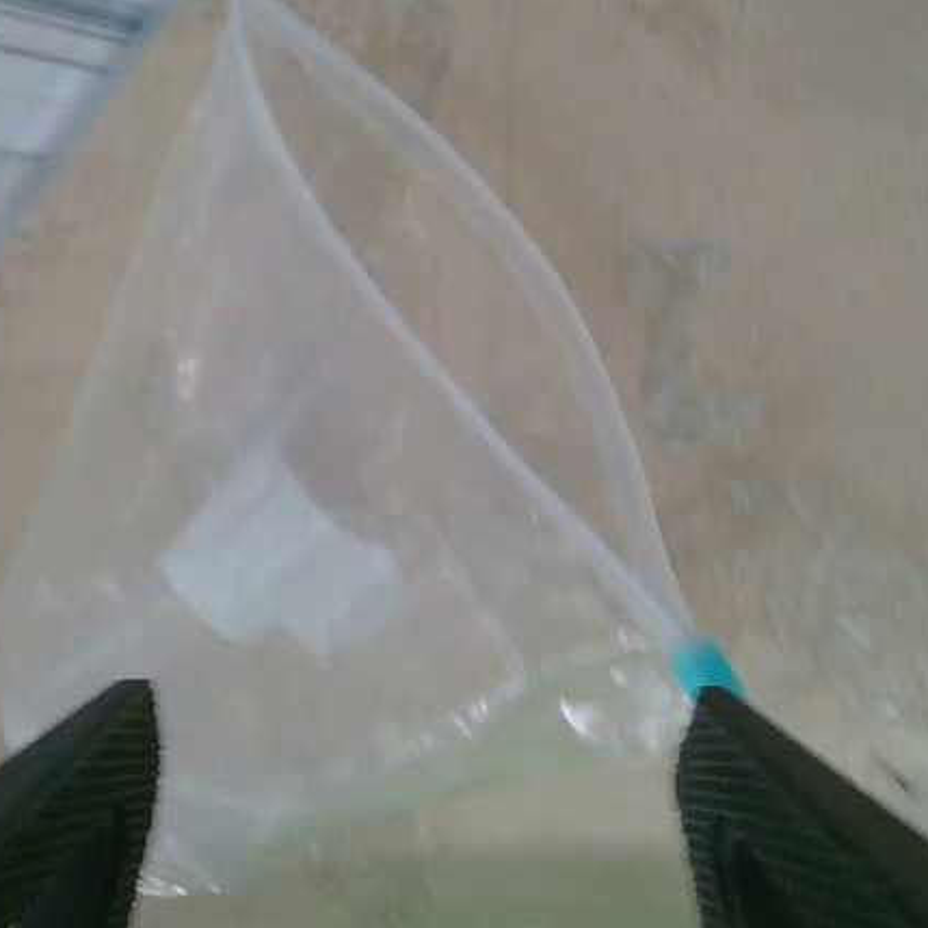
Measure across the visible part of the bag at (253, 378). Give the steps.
Physical size: about 29.0 cm
Endpoints: (177, 138), (389, 808)
Apparent size = sqrt((389 - 177)^2 + (808 - 138)^2) = 703 px
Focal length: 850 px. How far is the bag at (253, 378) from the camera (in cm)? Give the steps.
Depth = focal length * physical size / apparent size = 850 * 29.0 / 703 = 35.1 cm
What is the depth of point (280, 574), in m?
0.357
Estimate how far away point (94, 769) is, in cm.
7.9
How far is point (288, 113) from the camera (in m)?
0.315
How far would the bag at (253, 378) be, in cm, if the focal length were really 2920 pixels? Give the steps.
Depth = focal length * physical size / apparent size = 2920 * 29.0 / 703 = 120.5 cm
